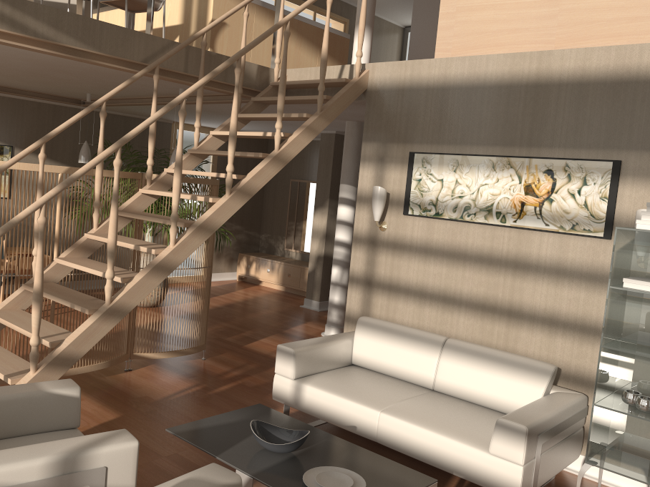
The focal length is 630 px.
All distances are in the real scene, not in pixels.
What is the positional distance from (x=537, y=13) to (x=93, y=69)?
356 centimetres

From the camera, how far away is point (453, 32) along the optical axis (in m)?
4.89

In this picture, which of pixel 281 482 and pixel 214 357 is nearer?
pixel 281 482

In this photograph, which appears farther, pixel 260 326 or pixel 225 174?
pixel 260 326

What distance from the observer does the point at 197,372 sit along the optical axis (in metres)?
5.39

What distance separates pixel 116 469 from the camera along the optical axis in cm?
251

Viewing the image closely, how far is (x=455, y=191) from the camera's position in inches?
183

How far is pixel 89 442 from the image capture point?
98.5 inches

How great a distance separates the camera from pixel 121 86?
14.9 ft

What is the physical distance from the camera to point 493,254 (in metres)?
4.48

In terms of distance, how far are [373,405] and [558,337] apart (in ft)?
4.37

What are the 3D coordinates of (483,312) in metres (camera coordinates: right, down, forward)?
(1.12, 0.49, 4.54)

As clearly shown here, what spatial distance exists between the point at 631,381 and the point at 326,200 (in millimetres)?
5259

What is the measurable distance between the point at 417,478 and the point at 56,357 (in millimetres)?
2003

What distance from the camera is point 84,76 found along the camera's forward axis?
19.0ft

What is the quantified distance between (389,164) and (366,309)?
119 centimetres

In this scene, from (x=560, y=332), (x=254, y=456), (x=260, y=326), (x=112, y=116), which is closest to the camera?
(x=254, y=456)

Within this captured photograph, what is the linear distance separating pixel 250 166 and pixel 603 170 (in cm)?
712

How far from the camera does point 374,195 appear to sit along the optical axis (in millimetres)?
4959

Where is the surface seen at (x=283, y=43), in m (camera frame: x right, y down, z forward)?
(-0.48, -2.29, 7.24)

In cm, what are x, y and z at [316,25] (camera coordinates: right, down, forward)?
(-11, -263, 762)

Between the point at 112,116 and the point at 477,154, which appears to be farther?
the point at 112,116

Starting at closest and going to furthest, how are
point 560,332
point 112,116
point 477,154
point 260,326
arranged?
point 560,332
point 477,154
point 260,326
point 112,116
